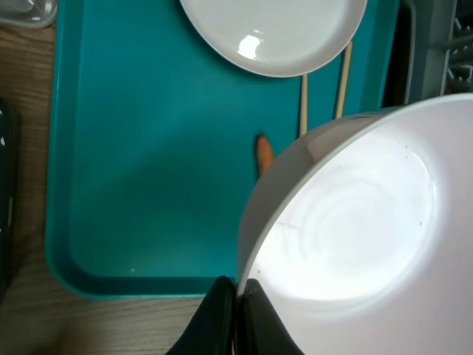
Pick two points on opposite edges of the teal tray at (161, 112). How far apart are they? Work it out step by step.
Physical size ≈ 17.3 cm
Edge pixels: (49, 145), (253, 154)
Apparent size = √((253 − 49)² + (154 − 145)²) = 204 px
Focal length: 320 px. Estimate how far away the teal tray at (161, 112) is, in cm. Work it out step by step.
Distance from the camera = focal length × physical size / apparent size = 320 × 17.3 / 204 = 27.1 cm
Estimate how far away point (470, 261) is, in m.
0.12
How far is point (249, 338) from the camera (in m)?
0.06
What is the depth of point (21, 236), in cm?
26.6
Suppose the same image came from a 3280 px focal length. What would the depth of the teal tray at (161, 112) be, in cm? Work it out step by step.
Distance from the camera = focal length × physical size / apparent size = 3280 × 17.3 / 204 = 278.2 cm
